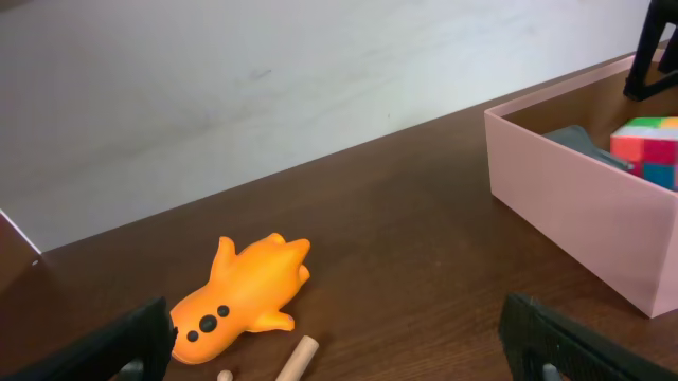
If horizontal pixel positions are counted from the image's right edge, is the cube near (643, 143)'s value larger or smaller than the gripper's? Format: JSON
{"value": "smaller"}

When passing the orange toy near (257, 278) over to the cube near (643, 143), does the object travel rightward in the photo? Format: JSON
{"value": "yes"}

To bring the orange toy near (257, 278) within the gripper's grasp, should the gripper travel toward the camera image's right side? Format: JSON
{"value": "no"}

